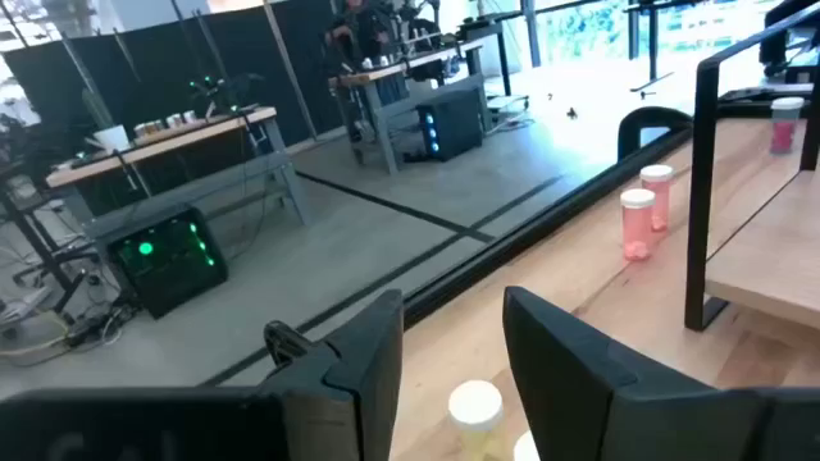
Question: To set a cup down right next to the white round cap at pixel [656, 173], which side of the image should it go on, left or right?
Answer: right

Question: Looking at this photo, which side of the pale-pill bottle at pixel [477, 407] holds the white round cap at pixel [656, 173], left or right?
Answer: right

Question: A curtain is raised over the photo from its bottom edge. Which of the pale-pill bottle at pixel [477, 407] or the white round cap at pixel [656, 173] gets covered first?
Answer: the pale-pill bottle

